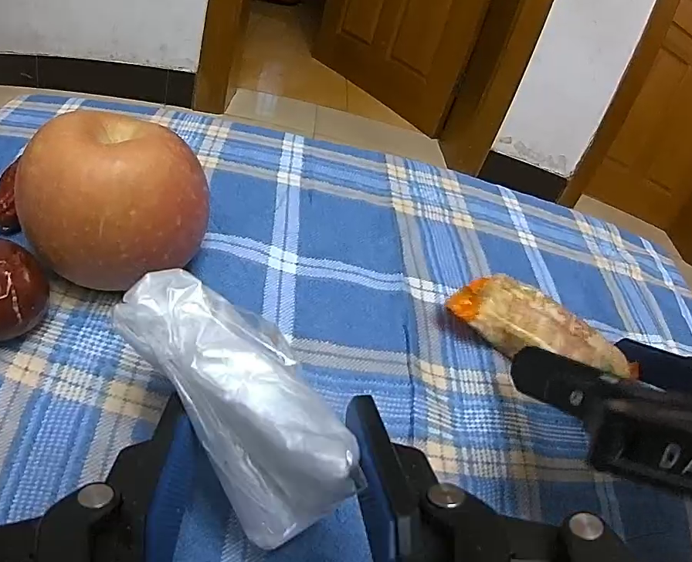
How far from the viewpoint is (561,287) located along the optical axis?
262 mm

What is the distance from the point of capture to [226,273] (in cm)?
19.5

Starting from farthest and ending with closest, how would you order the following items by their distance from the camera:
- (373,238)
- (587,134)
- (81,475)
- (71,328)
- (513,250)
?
(587,134) > (513,250) > (373,238) > (71,328) > (81,475)

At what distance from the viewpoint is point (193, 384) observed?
10.1 centimetres

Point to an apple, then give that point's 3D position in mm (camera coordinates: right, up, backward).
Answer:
[112,201], at (-75, 26, -139)

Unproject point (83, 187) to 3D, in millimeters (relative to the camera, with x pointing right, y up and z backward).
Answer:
(-84, 31, -134)

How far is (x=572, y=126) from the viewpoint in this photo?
1447 millimetres

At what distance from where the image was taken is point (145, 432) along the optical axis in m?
0.137

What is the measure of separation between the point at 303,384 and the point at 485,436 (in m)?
0.101

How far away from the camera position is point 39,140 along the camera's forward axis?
0.134 meters

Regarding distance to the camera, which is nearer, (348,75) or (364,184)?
(364,184)

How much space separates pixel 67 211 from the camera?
0.134m

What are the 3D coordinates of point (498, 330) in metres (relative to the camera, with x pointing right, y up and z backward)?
(0.068, -0.021, -0.202)

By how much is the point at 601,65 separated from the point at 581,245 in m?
1.375

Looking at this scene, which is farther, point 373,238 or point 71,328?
point 373,238

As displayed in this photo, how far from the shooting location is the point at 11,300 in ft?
0.421

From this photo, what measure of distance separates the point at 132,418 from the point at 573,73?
5.255ft

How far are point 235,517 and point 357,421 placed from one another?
0.055 meters

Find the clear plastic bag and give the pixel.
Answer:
(241, 400)
